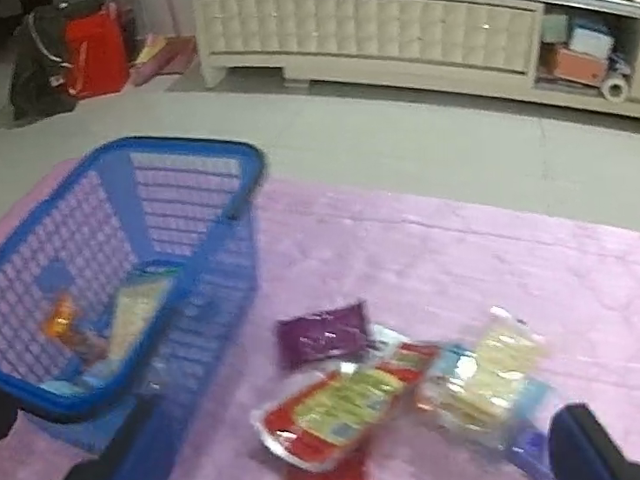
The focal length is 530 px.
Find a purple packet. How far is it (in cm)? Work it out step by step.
Pixel: (322, 333)
Edge pixels: (277, 350), (370, 328)
Size in the image = √((370 − 277)² + (350 − 328)²) = 96 px
Physical size ≈ 7.4 cm
Depth = focal length × physical size ÷ size in the image = 530 × 7.4 ÷ 96 = 40.9 cm
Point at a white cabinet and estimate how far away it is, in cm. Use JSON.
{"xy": [403, 28], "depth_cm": 146.9}
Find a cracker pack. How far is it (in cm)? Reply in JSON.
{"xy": [490, 368], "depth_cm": 33.9}
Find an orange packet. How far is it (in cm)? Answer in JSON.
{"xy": [58, 319], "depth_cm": 33.2}
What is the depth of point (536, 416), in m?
0.349
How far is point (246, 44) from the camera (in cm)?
161.9
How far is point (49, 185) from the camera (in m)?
0.616
